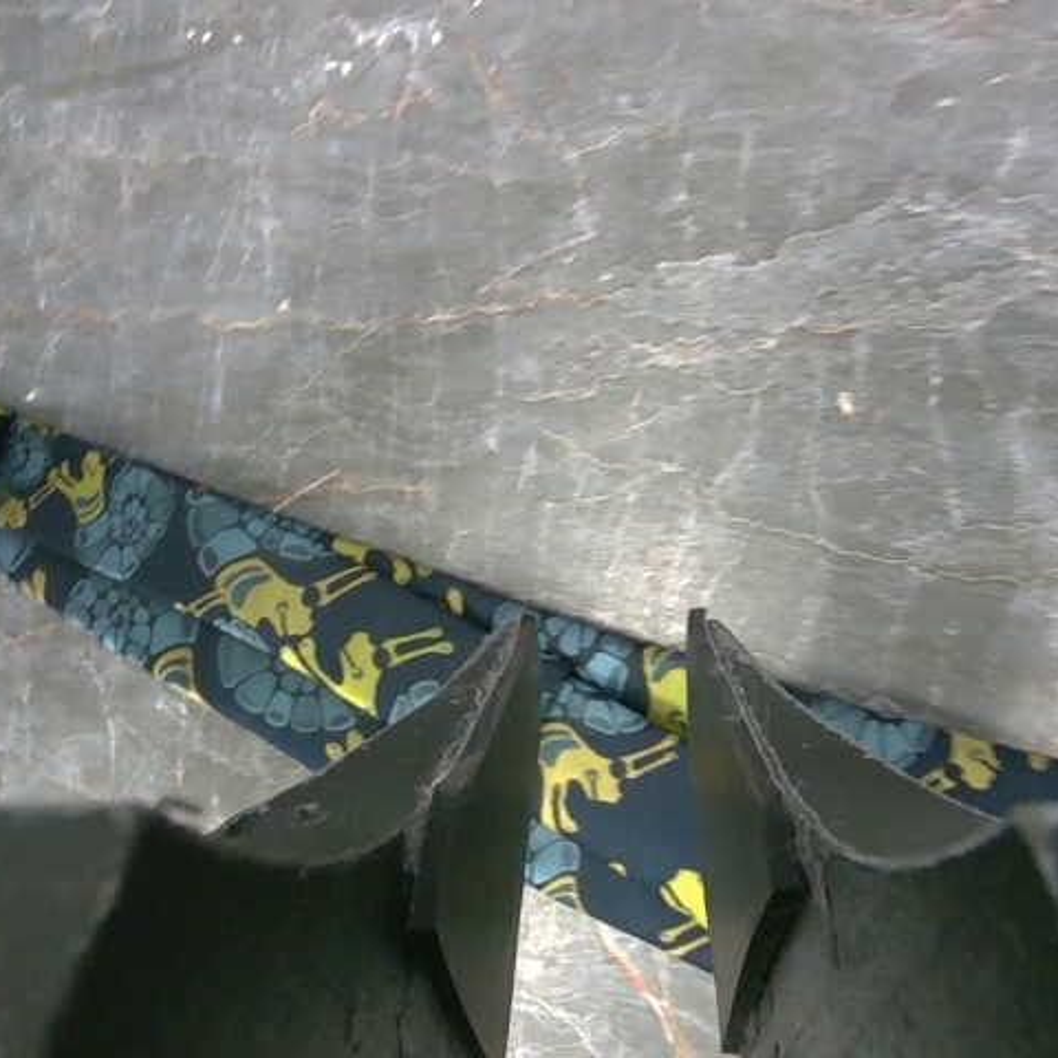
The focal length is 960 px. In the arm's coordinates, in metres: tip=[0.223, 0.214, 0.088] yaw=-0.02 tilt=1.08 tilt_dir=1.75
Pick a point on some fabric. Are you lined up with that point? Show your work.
Fabric: at (311, 633)
Spot straight below the gripper: (734, 653)
Gap right in the image ≈ -0.111 m
Gap up in the image ≈ 0.006 m
Image right, in the arm's axes = (cos(yaw), sin(yaw)) = (cos(-0.02), sin(-0.02)) = (1.000, -0.020)
Image up, in the arm's axes = (-sin(yaw), cos(yaw)) = (0.020, 1.000)
Move = gap right × image right + gap up × image up = -0.111 × (1.000, -0.020) + 0.006 × (0.020, 1.000) = (-0.111, 0.008) m
Target = tip + move = (0.223, 0.214) + (-0.111, 0.008) = (0.112, 0.222) m
Length of the move = √((-0.111)² + 0.008²) = 0.111 m
Lined up (within 0.02 m)? 0.111 ≥ 0.02, so no
